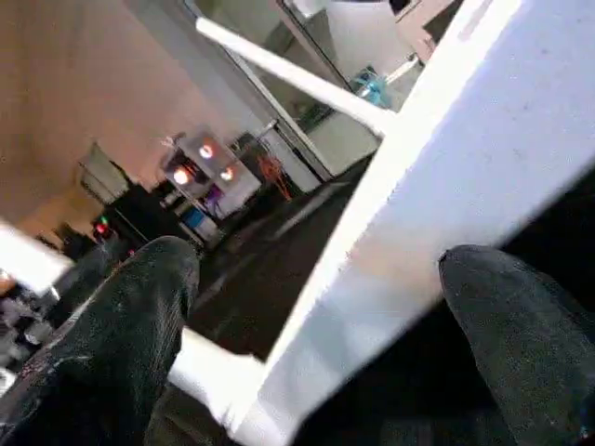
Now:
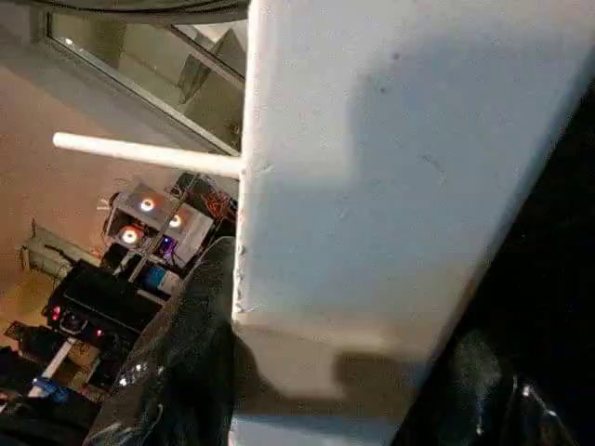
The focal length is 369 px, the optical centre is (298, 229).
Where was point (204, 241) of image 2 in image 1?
[248, 200]
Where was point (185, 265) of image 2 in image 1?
[225, 217]
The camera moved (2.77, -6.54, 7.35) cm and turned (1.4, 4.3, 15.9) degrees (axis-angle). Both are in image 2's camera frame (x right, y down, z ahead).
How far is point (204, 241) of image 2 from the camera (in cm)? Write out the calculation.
Match in image 1: (248, 200)
Lens distortion: small
Corrected for the turn = (248, 200) rotated by (-1.4, -4.3, -15.9) degrees = (215, 227)
Shift in y = 227 - 241 = -14 px
Pixels from centre = 227 - 229 = -2 px
Depth = (focal length · move down - pixels from centre · move ahead) / shift = (369 · (-6.54) - (-2) · 7.35) / (-14) = (-2413.26 - (-14.7)) / (-14) = -2398.56 / (-14) = 171.3 cm
